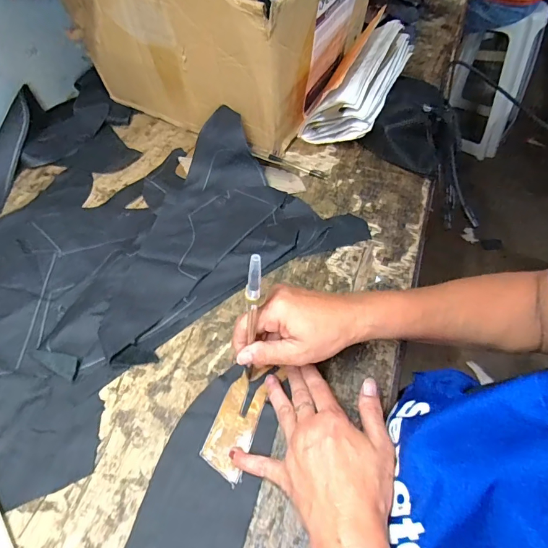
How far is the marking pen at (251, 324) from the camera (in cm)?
33.4
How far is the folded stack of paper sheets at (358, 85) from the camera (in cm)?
62.0
